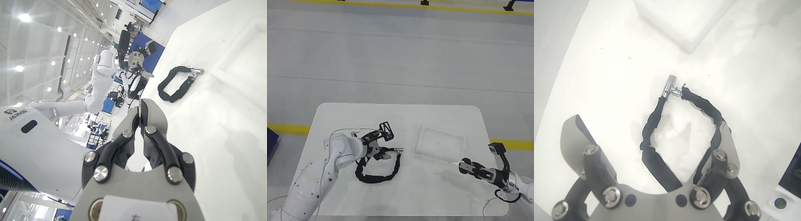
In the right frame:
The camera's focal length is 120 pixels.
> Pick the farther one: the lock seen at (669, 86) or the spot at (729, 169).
The lock seen at (669, 86), by depth.
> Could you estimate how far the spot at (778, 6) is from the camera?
Roughly 258 millimeters.
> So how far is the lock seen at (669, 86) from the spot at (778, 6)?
Somewhere around 300 millimeters.
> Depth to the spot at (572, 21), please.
Its depth is about 1057 millimeters.
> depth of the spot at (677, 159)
Close to 266 millimeters.
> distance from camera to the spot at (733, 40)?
It's roughly 266 millimeters from the lens.
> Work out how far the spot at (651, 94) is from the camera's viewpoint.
The spot at (651, 94) sits about 281 millimeters away.
